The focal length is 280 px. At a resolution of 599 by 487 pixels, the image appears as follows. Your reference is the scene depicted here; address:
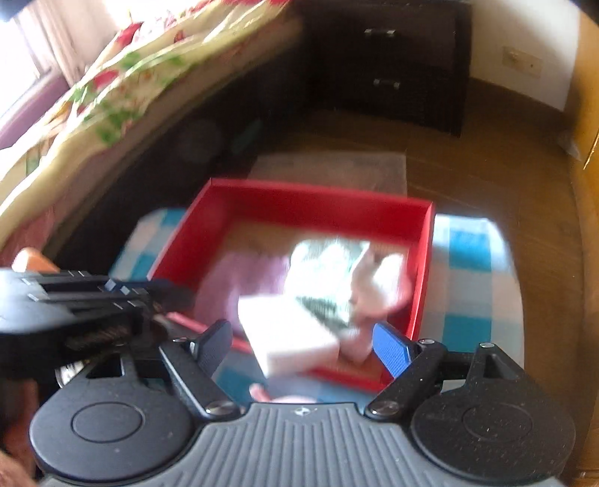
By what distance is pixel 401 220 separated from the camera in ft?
0.916

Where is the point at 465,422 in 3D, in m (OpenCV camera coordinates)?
(0.036, 0.035, 0.045)

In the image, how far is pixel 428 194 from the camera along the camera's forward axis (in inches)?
26.85

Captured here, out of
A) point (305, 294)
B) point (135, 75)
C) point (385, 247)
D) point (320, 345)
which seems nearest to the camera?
point (320, 345)

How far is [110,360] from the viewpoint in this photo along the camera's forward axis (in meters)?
0.072

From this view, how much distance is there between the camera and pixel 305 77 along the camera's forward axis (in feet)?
2.759

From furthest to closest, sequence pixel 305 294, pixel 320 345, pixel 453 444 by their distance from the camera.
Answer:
pixel 305 294 → pixel 320 345 → pixel 453 444

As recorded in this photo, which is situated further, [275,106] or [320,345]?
[275,106]

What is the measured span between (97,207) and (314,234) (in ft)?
1.483

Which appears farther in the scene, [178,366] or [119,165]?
[119,165]

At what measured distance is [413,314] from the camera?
213mm

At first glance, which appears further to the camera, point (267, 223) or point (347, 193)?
point (267, 223)

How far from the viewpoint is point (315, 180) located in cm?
42.7

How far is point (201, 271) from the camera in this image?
35.2 cm

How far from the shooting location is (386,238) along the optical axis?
1.013ft

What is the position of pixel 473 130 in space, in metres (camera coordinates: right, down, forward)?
(0.624, -0.470, 0.793)

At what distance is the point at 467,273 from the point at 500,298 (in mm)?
50

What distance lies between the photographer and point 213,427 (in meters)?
0.049

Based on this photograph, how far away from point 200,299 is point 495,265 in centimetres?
35.7

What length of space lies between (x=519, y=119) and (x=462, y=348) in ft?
3.850

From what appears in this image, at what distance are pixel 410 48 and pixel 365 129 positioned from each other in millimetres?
344

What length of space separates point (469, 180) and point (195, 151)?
0.752 meters

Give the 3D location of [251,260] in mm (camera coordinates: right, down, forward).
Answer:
(-62, 1, 336)
